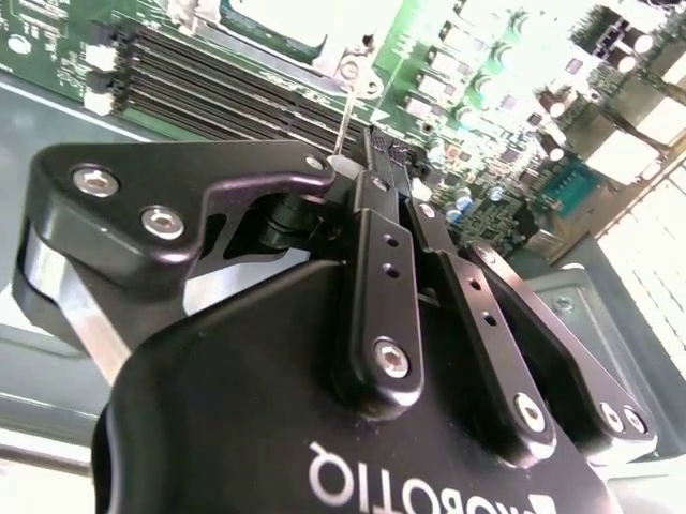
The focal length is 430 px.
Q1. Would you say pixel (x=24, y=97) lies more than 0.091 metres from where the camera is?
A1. Yes

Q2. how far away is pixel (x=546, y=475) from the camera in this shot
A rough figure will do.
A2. 0.08 metres

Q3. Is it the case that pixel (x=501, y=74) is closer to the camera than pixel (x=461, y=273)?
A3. No

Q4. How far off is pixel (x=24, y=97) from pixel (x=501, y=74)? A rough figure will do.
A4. 0.21 metres

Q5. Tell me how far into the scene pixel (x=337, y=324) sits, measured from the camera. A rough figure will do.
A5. 0.08 metres

